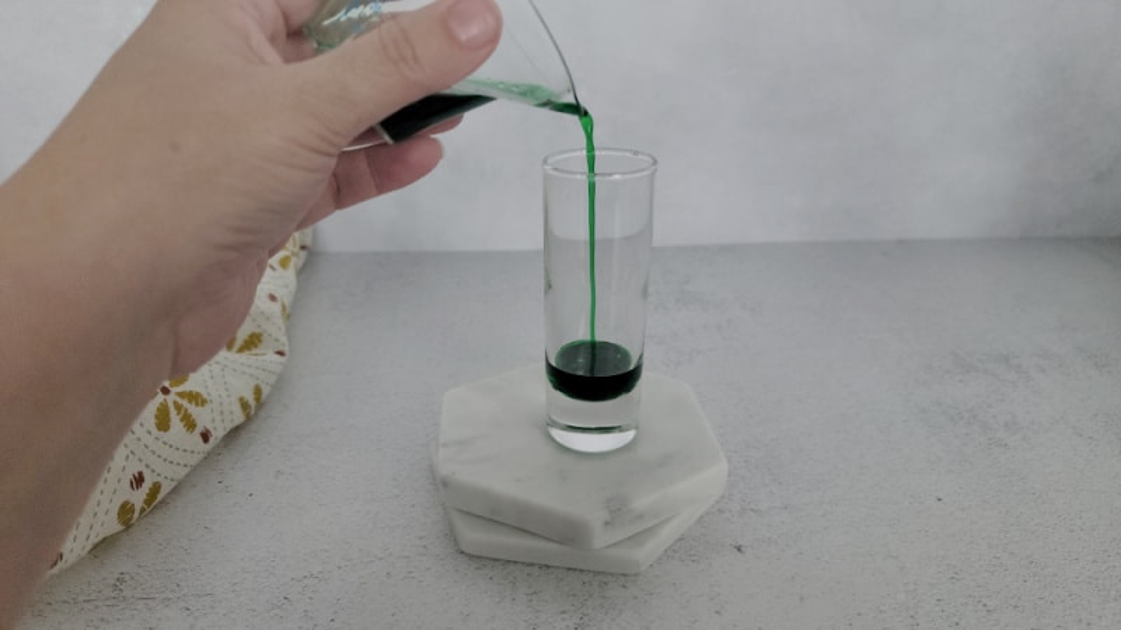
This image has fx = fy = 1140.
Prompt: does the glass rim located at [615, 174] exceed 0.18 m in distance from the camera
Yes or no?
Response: yes

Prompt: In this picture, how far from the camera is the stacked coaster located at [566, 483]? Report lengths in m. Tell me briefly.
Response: 0.38 m.

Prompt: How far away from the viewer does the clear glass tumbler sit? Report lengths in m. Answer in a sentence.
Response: Its depth is about 0.39 m.

